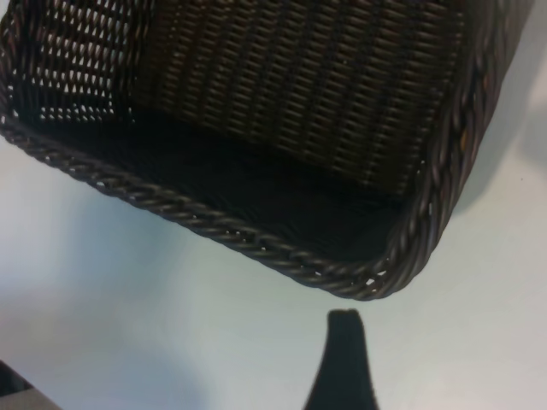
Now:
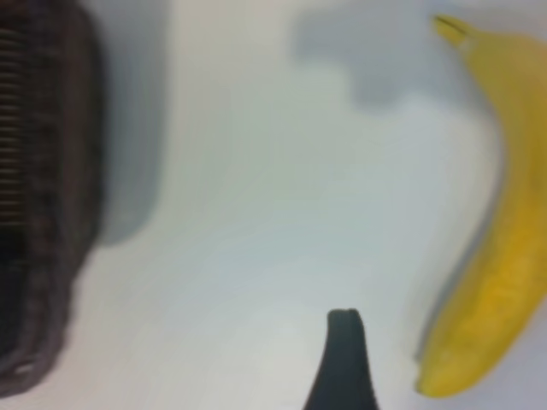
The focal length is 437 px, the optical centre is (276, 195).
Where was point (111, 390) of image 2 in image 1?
[269, 361]
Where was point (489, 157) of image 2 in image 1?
out of view
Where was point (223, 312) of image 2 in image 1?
[405, 326]
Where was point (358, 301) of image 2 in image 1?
out of view
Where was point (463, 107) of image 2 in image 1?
out of view
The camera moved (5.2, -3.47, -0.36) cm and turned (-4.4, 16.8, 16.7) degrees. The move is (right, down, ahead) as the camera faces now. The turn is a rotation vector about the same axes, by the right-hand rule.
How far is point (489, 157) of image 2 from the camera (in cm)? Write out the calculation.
In image 1: out of view, so can't triangulate
Depth ≈ 28.4 cm
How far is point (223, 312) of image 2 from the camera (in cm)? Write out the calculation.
In image 1: (405, 326)
Lens distortion: small
With the camera's turn undone = (405, 326) rotated by (4.4, -16.8, -16.7) degrees = (299, 263)
Shift in x = 299 - 223 = 76 px
Pixels from centre = 299 - 276 = 23 px
Depth = (focal length × move right - pixels from centre × move ahead) / shift = (437 × 5.2 - 23 × (-0.36)) / 76 = (2272.4 - (-8.28)) / 76 = 2280.68 / 76 = 30.0 cm
